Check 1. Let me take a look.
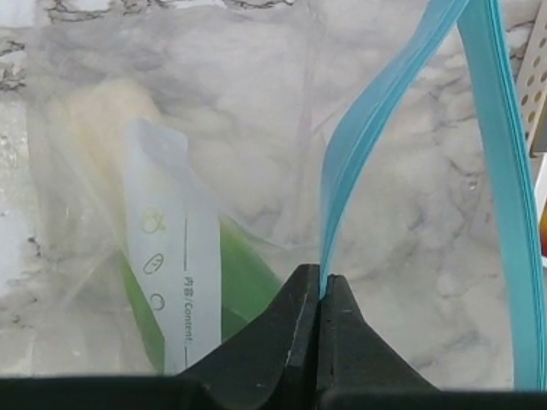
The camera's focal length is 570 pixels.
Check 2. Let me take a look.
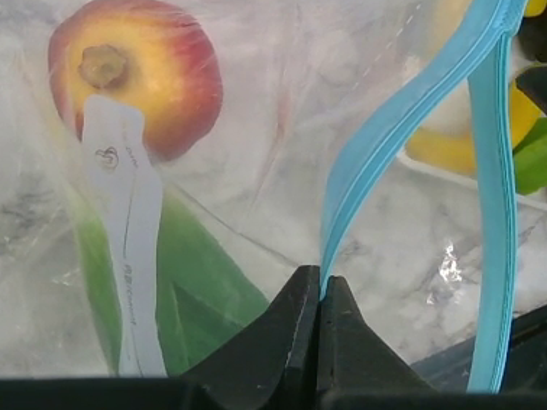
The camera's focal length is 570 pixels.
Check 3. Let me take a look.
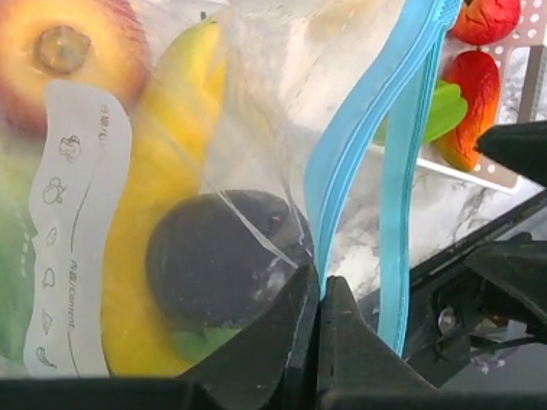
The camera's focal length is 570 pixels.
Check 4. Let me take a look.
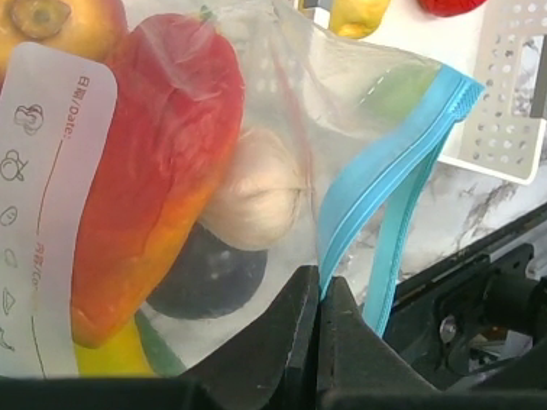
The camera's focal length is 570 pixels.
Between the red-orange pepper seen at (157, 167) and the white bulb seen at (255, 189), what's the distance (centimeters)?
3.4 centimeters
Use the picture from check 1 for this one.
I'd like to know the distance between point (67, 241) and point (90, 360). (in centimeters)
7.2 centimeters
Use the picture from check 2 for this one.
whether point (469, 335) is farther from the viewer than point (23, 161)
yes
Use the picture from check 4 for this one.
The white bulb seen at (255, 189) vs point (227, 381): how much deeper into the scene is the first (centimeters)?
12.0 centimeters
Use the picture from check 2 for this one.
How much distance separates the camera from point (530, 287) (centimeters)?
51.7 centimeters
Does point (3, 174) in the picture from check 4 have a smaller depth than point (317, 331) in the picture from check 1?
no
